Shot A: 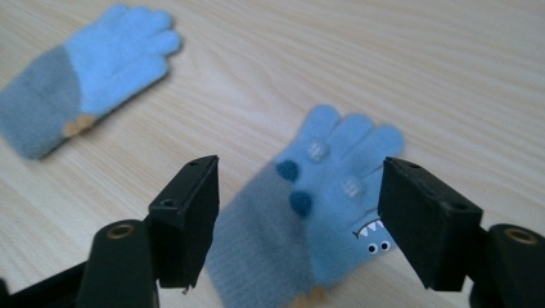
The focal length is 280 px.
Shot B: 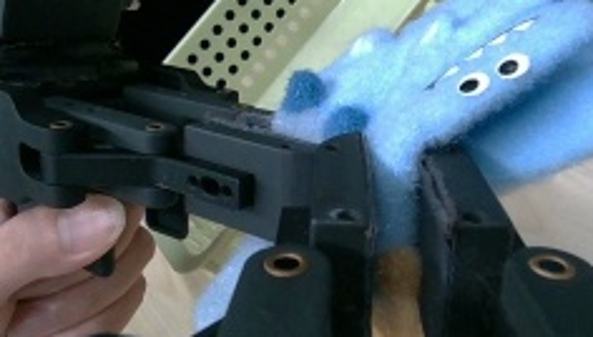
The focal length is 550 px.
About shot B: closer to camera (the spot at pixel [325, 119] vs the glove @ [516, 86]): The glove @ [516, 86].
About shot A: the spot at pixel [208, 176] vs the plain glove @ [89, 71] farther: The plain glove @ [89, 71].
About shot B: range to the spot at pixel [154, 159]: 13.7 cm.
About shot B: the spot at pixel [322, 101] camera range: 12.1 cm.
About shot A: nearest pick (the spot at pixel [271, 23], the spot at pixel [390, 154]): The spot at pixel [390, 154].
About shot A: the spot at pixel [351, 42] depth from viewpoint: 20.4 cm.
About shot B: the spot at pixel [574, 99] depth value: 8.5 cm.
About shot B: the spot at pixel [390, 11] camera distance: 40.8 cm.
